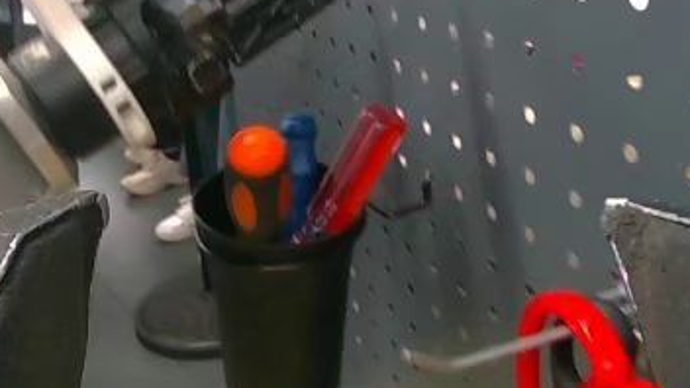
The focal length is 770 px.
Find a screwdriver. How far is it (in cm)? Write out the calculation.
Position in the image: (255, 175)
Edge pixels: (257, 126), (257, 240)
Apparent span = 240 - 126 = 114 px
Real span: about 5.1 cm
Distance = focal length * real span / apparent span = 770 * 5.1 / 114 = 34.4 cm
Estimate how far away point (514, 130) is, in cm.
30.1
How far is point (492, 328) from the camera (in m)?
0.348
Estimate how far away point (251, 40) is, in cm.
29.7
